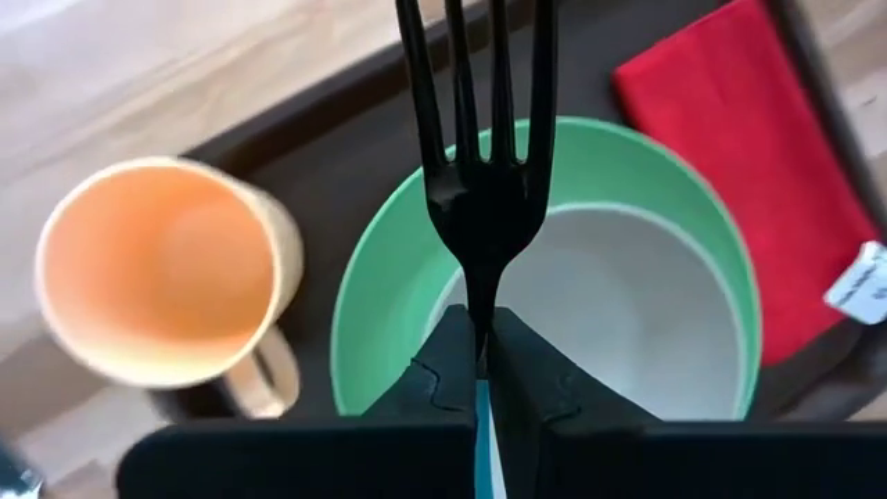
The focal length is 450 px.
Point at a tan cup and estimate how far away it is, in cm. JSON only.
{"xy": [158, 270], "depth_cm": 24.1}
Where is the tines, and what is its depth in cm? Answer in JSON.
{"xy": [503, 122], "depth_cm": 8.9}
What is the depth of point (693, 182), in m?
0.26
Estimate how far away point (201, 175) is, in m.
0.17
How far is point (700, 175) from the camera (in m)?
0.30
